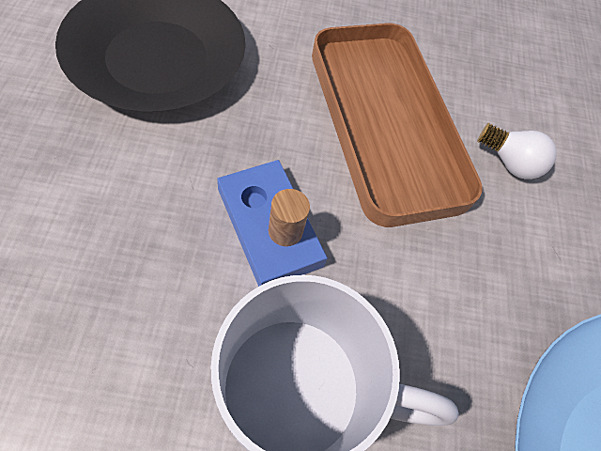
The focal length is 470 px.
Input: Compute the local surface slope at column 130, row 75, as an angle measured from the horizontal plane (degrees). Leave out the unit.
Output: 0
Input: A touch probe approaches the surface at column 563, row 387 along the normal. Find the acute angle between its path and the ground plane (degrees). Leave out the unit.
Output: 66
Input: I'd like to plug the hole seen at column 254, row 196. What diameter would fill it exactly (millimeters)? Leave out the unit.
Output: 17
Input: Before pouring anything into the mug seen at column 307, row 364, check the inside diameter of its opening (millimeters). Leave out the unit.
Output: 78
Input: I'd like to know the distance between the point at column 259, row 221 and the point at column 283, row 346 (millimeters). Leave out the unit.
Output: 80
